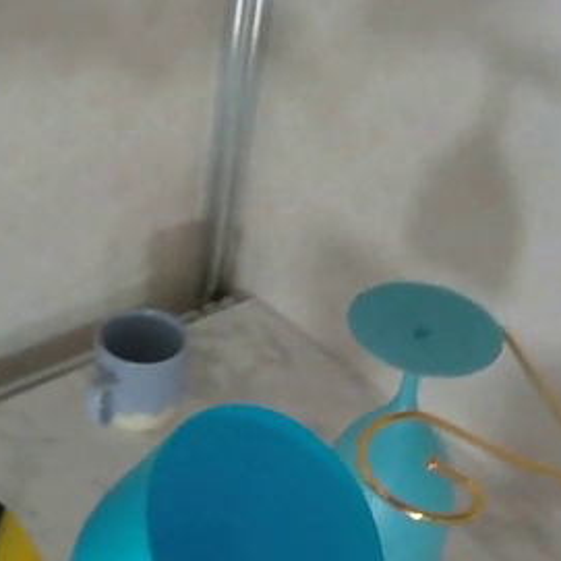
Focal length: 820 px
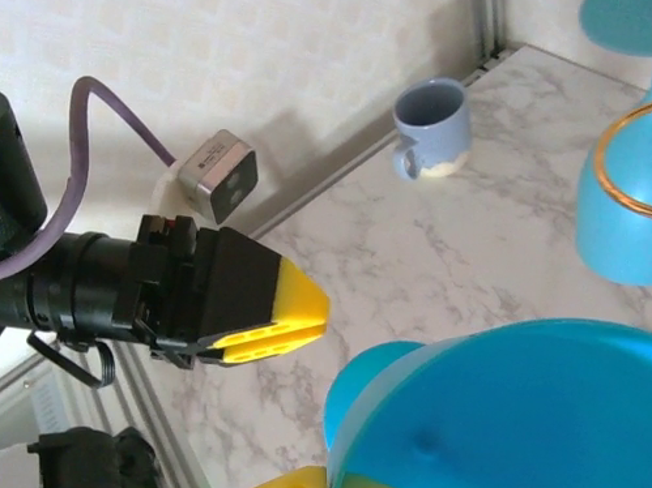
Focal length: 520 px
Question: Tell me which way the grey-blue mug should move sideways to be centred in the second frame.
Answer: Left.

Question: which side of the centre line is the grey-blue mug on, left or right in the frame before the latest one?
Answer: Left.

